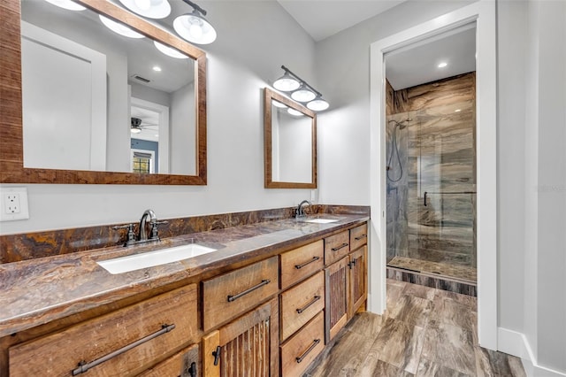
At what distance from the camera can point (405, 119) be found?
3543 mm

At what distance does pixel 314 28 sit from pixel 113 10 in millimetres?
1924

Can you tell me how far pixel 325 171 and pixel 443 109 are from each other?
6.86 ft

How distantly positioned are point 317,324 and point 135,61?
1.76 metres

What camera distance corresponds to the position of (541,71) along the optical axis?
53.1 inches

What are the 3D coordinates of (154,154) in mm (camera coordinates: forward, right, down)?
(1277, -689, -182)

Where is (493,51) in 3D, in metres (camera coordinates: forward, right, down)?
(1.68, 1.48, -0.96)

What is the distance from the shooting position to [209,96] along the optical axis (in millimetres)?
1527

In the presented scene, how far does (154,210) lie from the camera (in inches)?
49.3

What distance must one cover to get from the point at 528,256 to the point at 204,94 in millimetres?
2299

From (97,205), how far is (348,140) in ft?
6.71

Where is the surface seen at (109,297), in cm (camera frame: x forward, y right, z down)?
(58, -42, 27)

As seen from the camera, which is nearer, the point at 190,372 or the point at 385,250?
the point at 190,372

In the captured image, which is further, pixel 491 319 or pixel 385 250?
pixel 385 250

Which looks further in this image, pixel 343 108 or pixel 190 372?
pixel 343 108

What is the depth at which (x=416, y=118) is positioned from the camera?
137 inches

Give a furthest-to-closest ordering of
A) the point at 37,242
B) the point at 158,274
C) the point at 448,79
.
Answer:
1. the point at 448,79
2. the point at 37,242
3. the point at 158,274

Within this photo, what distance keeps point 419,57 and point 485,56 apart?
1175mm

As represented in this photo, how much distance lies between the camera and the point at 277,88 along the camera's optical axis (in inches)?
80.5

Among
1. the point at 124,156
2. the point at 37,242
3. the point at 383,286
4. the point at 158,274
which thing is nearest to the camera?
the point at 158,274

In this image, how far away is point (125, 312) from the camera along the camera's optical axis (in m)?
0.63

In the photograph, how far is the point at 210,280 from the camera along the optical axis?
0.84m

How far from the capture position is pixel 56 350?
525 mm
